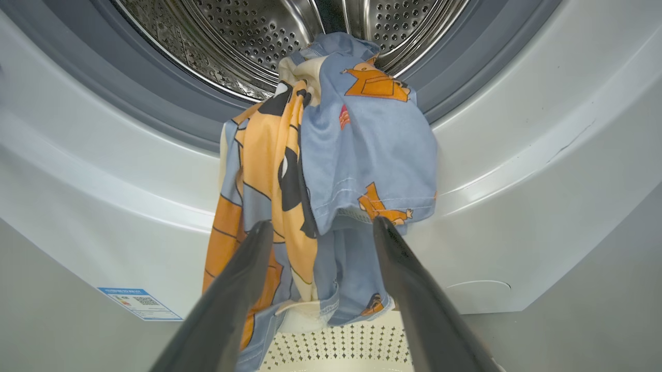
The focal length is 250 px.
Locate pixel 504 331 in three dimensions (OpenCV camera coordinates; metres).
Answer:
(0.264, 0.229, 0.372)

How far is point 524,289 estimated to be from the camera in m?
0.327

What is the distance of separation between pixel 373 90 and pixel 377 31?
38.9 centimetres

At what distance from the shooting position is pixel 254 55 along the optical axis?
513 mm

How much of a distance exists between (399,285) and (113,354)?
530mm

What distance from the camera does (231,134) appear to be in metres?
0.178

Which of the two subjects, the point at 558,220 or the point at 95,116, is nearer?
the point at 95,116

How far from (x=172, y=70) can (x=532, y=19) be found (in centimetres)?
26.6

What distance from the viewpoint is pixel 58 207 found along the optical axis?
0.206m

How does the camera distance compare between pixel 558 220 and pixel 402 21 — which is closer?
pixel 558 220

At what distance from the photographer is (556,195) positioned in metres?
0.206

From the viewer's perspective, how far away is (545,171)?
0.188 meters

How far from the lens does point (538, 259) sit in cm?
27.6

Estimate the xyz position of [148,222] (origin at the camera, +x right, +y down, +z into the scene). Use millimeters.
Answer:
(-159, 38, 221)

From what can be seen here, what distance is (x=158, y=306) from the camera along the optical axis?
0.340 metres

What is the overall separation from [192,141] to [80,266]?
0.221m

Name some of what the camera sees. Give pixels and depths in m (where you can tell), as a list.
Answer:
- steel drum [247, 36]: 0.492 m
- washing machine [516, 170]: 0.195 m
- grey rubber ring [155, 103]
- clothes [331, 170]: 0.154 m

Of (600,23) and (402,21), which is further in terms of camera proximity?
(402,21)
